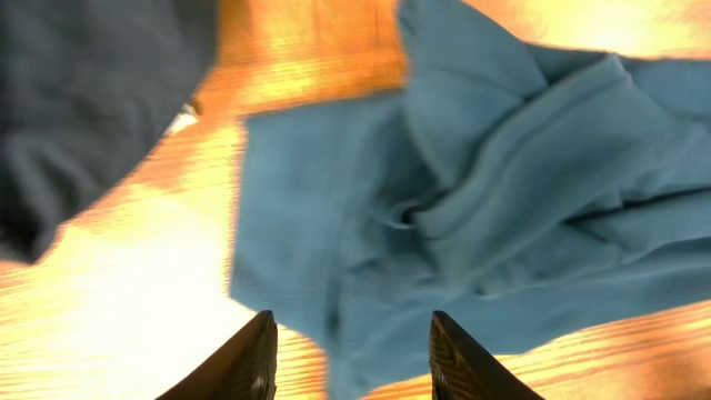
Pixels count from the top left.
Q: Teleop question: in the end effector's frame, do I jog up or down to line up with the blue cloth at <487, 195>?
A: Down.
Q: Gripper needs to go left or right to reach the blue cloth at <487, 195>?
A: Right.
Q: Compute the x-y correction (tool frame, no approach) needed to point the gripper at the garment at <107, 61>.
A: Left: 9.6 centimeters, then up: 6.0 centimeters.
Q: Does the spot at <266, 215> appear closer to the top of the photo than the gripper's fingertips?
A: Yes.
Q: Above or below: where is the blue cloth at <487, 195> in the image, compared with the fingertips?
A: Above.
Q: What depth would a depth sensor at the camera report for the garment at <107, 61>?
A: 13.8 centimeters.
